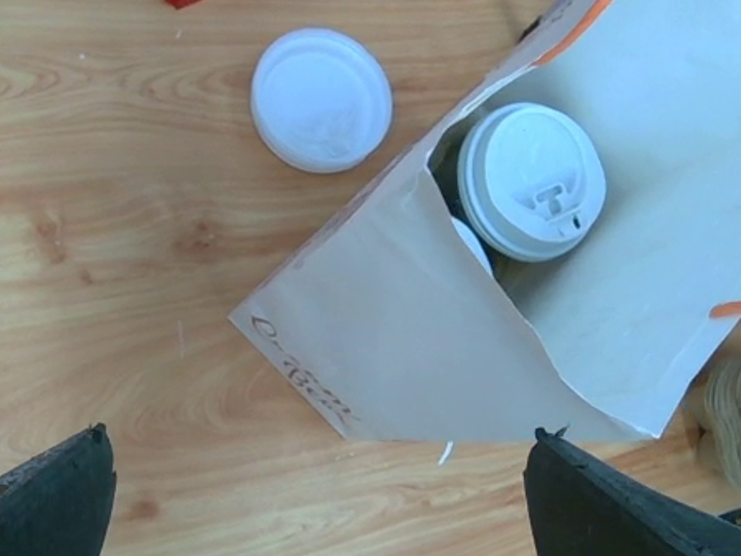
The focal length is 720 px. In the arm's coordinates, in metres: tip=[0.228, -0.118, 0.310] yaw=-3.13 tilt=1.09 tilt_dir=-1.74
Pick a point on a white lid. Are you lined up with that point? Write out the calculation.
White lid: pixel (320, 90)
Going straight down, the gripper lands at: (157, 466)
Error right in the image ≈ 0.088 m
Error up in the image ≈ 0.243 m
Image right, in the arm's axes = (cos(yaw), sin(yaw)) = (cos(-3.13), sin(-3.13)) = (-1.000, -0.012)
Image up, in the arm's axes = (-sin(yaw), cos(yaw)) = (0.012, -1.000)
Move = error right · image right + error up · image up = 0.088 · (-1.000, -0.012) + 0.243 · (0.012, -1.000) = (-0.085, -0.244) m
Target = tip + move = (0.228, -0.118) + (-0.085, -0.244) = (0.143, -0.362) m
Length of the move = √((-0.085)² + (-0.244)²) = 0.258 m
Lined up (within 0.02 m)? 0.258 ≥ 0.02, so no
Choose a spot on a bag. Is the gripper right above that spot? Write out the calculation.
Bag: pixel (725, 78)
Going straight down, the gripper lands at: (157, 466)
Error right in the image ≈ 0.228 m
Error up in the image ≈ 0.180 m
Image right, in the arm's axes = (cos(yaw), sin(yaw)) = (cos(-3.13), sin(-3.13)) = (-1.000, -0.012)
Image up, in the arm's axes = (-sin(yaw), cos(yaw)) = (0.012, -1.000)
Move = error right · image right + error up · image up = 0.228 · (-1.000, -0.012) + 0.180 · (0.012, -1.000) = (-0.226, -0.183) m
Target = tip + move = (0.228, -0.118) + (-0.226, -0.183) = (0.002, -0.301) m
Length of the move = √((-0.226)² + (-0.183)²) = 0.291 m
Lined up (within 0.02 m)? 0.291 ≥ 0.02, so no
